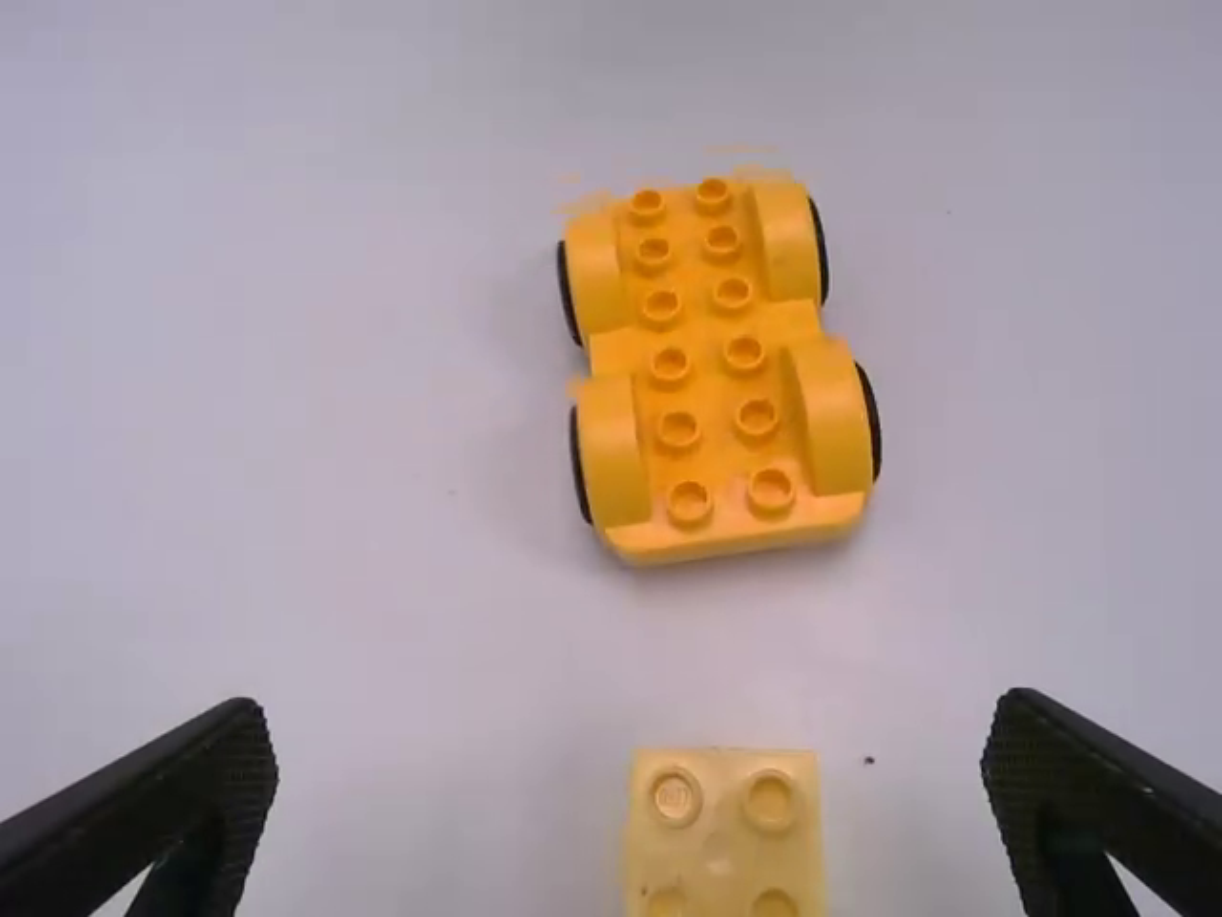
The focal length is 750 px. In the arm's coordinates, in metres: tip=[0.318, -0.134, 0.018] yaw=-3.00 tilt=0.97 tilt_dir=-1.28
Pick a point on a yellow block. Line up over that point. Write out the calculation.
Yellow block: pixel (722, 820)
Where the gripper would land: (676, 768)
Offset right in the image: about 0.007 m
Offset up in the image: about -0.008 m
Image right, in the arm's axes = (cos(yaw), sin(yaw)) = (cos(-3.00), sin(-3.00)) = (-0.990, -0.141)
Image up, in the arm's axes = (-sin(yaw), cos(yaw)) = (0.141, -0.990)
Move = offset right * image right + offset up * image up = 0.007 * (-0.990, -0.141) + (-0.008) * (0.141, -0.990) = (-0.008, 0.007) m
Goal = tip + move = (0.318, -0.134) + (-0.008, 0.007) = (0.310, -0.127) m
Distance to move = sqrt((-0.008)^2 + 0.007^2) = 0.011 m
Lined up to begin with (within 0.02 m)? 0.011 < 0.02, so yes
